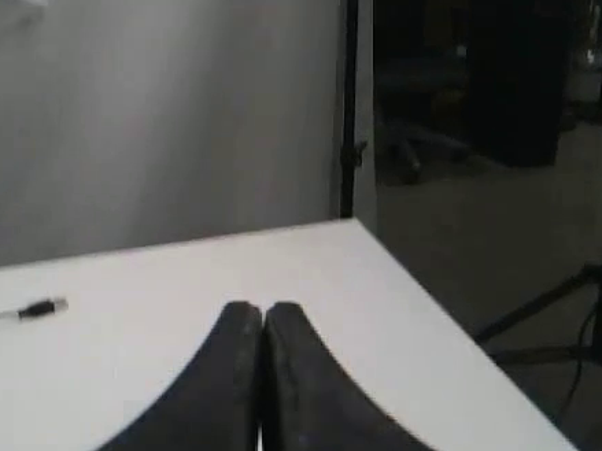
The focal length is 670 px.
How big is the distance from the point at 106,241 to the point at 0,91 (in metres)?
0.283

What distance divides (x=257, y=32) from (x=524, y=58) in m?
2.305

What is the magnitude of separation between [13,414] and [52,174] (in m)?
0.644

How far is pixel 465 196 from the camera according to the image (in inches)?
113.64

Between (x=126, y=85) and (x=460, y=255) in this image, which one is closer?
(x=126, y=85)

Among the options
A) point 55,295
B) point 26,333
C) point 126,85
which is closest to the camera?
point 26,333

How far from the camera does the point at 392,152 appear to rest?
332.9cm

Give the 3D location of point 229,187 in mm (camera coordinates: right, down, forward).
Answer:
(-120, -65, 1127)

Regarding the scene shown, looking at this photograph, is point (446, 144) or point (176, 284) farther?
point (446, 144)

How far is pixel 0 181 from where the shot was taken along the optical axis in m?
0.993

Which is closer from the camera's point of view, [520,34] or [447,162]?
[520,34]

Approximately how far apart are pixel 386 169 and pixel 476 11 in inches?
31.43

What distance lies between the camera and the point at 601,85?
12.521ft

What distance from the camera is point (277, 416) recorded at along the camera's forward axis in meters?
0.082

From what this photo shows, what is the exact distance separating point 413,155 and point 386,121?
0.237 m

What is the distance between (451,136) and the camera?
11.178ft

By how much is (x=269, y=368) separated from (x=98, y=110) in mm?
982

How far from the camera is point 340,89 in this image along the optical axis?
1.144 meters

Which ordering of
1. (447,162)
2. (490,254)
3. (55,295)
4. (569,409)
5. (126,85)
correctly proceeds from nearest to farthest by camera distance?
(55,295) → (126,85) → (569,409) → (490,254) → (447,162)

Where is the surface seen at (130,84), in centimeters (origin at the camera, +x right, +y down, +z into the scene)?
(-26.0, -21.7, 101.4)

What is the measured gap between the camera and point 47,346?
0.511m

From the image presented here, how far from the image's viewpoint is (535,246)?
2.449 meters

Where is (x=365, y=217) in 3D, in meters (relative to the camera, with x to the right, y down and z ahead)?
(0.113, -0.015, 1.206)
